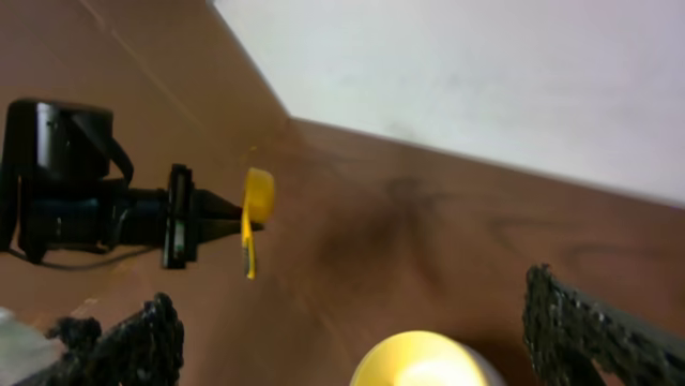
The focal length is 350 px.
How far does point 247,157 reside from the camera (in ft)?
3.20

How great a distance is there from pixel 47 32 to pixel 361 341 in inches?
32.72

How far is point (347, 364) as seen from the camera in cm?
42.0

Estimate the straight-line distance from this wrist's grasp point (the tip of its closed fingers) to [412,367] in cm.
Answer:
27.8

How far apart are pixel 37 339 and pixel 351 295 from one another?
2.763 feet

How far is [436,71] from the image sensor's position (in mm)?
463

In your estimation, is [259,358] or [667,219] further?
[259,358]

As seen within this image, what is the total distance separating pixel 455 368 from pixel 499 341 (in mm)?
87

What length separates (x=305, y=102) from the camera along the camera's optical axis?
2.859 feet

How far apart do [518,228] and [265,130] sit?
743mm

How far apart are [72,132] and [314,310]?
0.36 meters

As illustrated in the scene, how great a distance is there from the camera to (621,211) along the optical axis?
1.259 ft

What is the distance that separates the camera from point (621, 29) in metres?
0.28

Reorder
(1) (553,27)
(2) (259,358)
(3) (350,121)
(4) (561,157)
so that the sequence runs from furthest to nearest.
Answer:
(3) (350,121) > (2) (259,358) > (4) (561,157) > (1) (553,27)

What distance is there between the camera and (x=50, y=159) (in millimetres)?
269

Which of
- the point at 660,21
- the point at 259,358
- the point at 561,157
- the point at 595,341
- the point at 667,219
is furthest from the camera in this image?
the point at 259,358

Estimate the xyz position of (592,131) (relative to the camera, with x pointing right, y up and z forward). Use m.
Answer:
(0.272, 0.064, 0.369)

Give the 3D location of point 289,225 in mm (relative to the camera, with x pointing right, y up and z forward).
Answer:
(-95, -66, 666)

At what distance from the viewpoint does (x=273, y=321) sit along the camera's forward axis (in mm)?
523

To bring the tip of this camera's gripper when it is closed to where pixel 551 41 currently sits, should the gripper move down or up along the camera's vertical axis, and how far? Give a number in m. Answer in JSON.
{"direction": "up", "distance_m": 0.177}

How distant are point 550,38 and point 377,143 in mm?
409

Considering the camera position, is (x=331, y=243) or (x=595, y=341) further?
(x=331, y=243)

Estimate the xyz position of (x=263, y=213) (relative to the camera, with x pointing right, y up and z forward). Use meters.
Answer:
(-0.082, -0.025, 0.378)

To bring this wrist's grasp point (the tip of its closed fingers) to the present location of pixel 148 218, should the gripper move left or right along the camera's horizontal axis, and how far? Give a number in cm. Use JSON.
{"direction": "left", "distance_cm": 17.4}

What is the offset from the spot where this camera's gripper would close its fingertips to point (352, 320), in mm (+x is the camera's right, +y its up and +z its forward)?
(18, -135, 364)

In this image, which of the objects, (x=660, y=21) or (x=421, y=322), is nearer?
(x=660, y=21)

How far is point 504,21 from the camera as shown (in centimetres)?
34.4
